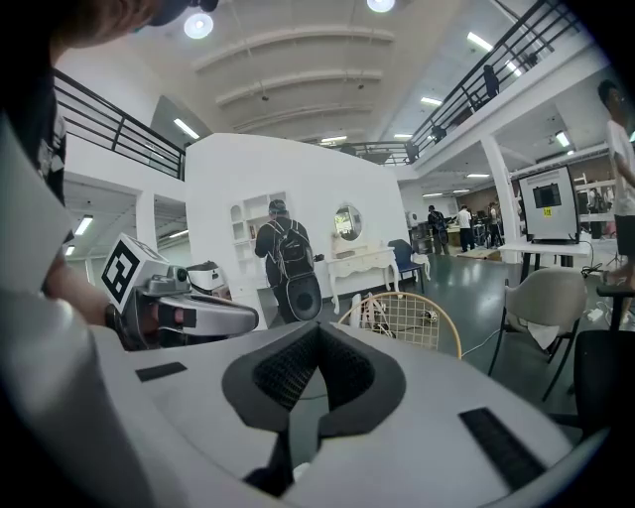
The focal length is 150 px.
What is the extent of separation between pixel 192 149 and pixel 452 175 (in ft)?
23.36

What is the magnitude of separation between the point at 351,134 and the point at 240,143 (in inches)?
220.13

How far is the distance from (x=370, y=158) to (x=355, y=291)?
3789 mm

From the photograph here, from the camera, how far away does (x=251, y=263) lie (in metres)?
2.21

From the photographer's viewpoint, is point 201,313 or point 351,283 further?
point 351,283

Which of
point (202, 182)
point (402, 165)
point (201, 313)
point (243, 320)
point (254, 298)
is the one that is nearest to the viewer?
point (201, 313)

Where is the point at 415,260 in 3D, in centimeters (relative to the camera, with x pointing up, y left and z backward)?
(-18.8, -157.7, -224.4)

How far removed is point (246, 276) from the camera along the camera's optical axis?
2.21 m

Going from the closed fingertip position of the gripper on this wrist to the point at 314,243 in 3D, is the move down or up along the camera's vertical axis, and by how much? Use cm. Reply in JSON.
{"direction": "up", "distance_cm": 13.7}

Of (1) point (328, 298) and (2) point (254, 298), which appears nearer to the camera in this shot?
(2) point (254, 298)

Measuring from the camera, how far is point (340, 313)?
6.322 feet

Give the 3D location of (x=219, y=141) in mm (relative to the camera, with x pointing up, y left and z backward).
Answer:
(2033, 1888, -2158)

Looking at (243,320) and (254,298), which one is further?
(254,298)

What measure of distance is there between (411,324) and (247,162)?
3.29m

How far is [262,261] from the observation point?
86.91 inches

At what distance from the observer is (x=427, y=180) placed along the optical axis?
402.7 cm

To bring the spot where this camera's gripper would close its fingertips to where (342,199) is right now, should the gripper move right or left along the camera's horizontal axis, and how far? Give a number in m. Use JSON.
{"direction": "right", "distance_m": 0.364}

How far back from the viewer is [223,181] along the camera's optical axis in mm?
2157

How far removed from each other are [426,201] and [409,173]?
93.62 inches

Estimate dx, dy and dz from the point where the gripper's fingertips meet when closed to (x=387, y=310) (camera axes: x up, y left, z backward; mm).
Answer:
(-710, -850, -1605)

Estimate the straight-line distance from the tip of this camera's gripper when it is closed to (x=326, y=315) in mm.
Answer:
2034

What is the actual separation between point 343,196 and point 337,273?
119.2 cm

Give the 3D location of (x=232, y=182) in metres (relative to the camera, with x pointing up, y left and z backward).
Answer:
(1.109, 1.441, -2.159)

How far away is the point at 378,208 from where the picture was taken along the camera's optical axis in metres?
2.31

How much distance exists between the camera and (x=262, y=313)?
1.81m

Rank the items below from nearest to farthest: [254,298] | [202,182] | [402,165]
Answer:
[254,298] < [202,182] < [402,165]

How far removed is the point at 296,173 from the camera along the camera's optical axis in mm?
2215
